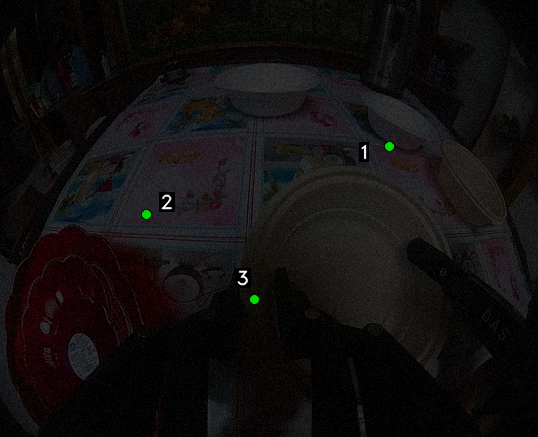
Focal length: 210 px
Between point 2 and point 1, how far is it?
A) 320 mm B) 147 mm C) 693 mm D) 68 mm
A)
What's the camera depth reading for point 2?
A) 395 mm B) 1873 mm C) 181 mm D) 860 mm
C)
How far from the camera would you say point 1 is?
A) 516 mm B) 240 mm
B)
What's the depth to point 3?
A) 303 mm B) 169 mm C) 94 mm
C)
